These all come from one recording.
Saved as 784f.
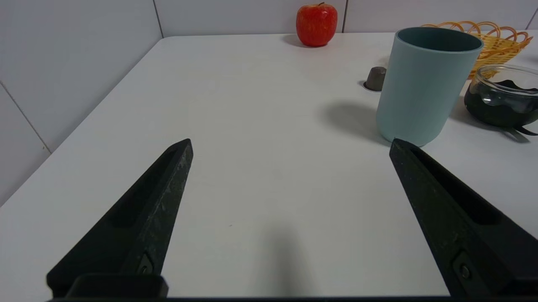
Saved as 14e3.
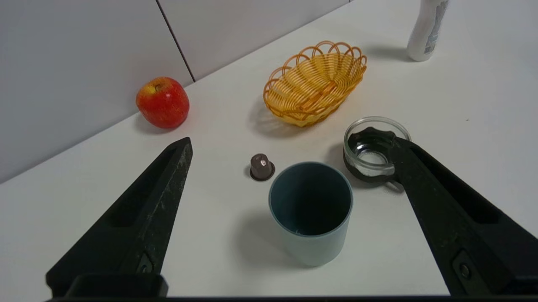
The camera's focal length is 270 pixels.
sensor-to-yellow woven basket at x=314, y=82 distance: 44.9 centimeters.
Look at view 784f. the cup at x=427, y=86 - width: 6.9 centimeters.
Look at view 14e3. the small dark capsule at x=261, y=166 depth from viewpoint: 35.6 centimeters.
